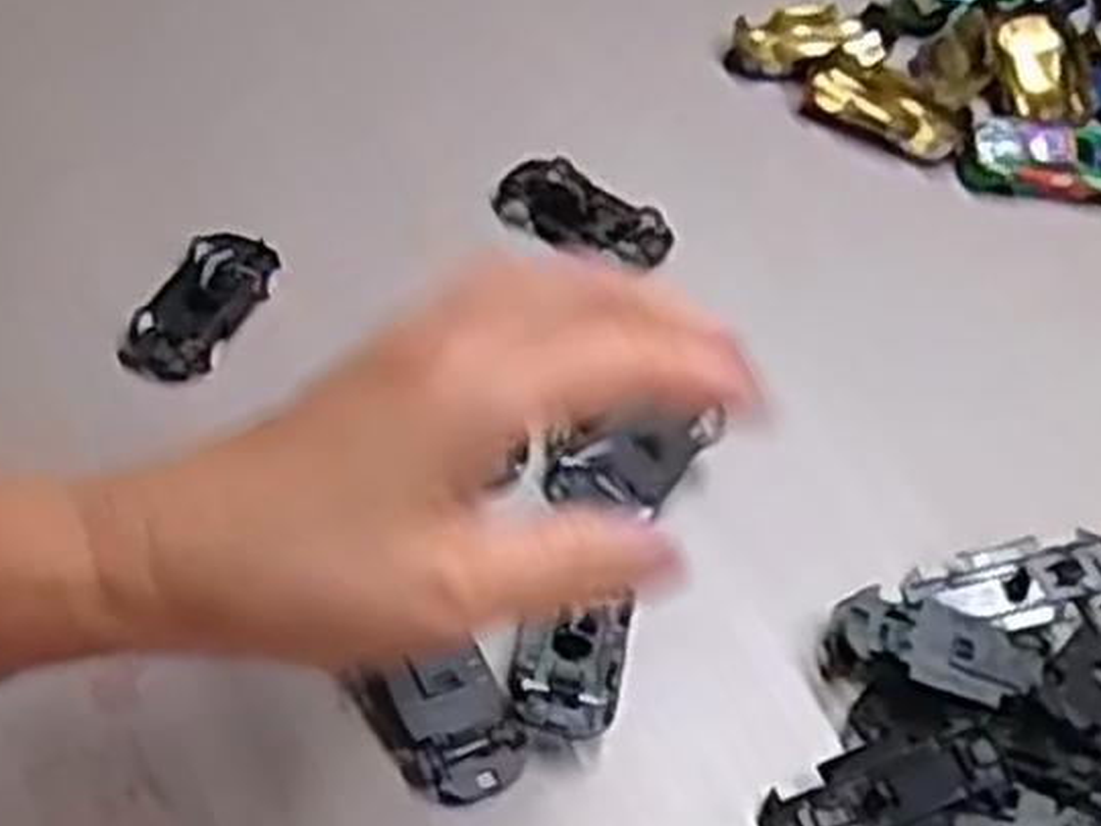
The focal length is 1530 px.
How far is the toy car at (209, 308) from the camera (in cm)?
51.2
